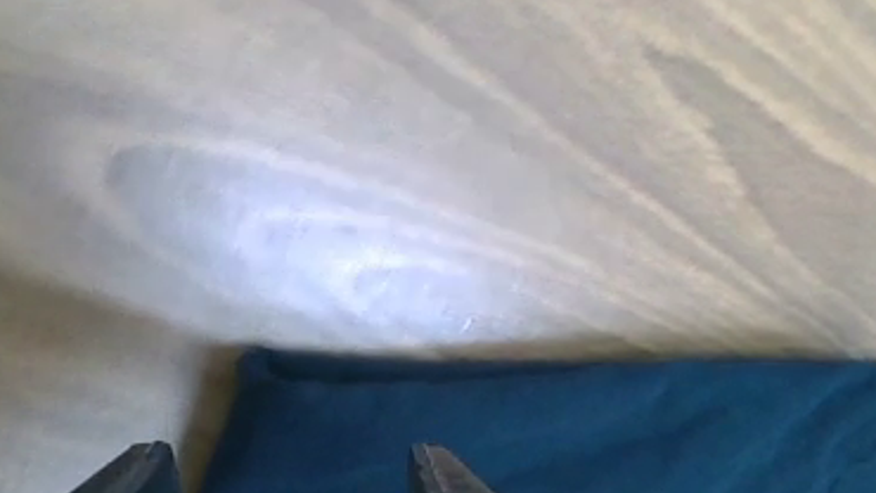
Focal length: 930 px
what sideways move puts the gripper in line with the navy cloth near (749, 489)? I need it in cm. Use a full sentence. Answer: The arm's lateral step to align the jaws with the navy cloth is 12.9 centimetres right.
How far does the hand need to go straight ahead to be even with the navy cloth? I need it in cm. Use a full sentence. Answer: In the gripper's forward direction, the gap from the tips to the navy cloth measures 5.8 centimetres.
